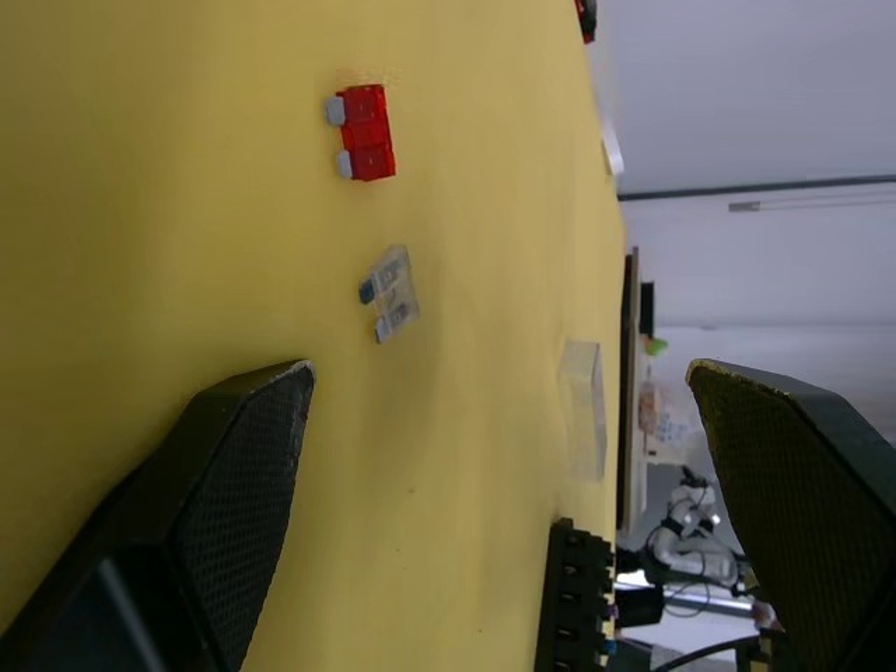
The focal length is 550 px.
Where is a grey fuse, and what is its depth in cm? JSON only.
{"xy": [391, 296], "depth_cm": 13.1}
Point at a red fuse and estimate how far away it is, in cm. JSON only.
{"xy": [364, 132], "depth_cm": 11.1}
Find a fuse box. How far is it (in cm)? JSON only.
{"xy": [573, 601], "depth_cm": 29.8}
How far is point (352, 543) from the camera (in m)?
0.11
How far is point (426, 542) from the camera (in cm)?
14.4
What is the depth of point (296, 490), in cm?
9.4
